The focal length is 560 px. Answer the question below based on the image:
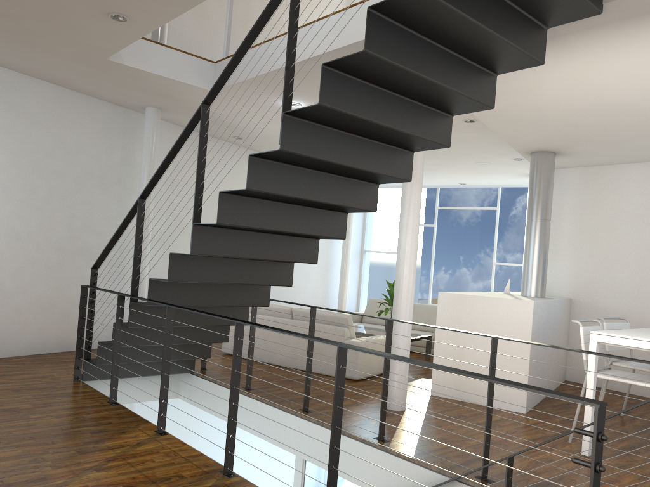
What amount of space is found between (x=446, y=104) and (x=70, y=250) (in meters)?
3.91

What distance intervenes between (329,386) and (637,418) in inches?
94.1

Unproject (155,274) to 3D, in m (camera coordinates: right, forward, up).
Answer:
(-1.83, 6.08, -0.18)

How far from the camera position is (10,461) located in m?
2.54

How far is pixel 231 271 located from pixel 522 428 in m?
2.19

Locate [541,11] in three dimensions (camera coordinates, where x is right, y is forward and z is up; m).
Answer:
(0.93, 2.43, 1.06)

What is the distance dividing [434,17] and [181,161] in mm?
4580

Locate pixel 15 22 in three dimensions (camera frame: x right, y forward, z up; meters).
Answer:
(-2.00, 3.64, 1.53)

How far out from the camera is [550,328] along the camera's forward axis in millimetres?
4842

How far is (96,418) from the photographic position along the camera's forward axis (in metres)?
3.28

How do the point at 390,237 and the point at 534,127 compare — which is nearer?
the point at 534,127

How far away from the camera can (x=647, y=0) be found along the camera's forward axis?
2347mm

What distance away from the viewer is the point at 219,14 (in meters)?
6.67

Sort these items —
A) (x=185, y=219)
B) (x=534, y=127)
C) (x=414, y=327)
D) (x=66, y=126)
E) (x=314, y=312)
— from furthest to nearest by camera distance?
(x=414, y=327), (x=185, y=219), (x=66, y=126), (x=534, y=127), (x=314, y=312)

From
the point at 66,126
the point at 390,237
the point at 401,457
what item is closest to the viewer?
the point at 401,457

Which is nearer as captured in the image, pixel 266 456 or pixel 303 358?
pixel 303 358

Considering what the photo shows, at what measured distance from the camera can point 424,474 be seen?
2.94m

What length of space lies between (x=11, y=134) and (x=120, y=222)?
1297 mm

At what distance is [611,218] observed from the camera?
18.2 ft

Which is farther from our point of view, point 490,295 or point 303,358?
point 303,358

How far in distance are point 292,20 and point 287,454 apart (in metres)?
6.99

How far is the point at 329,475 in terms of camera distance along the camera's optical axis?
2.07 metres

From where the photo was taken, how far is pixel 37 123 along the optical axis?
192 inches
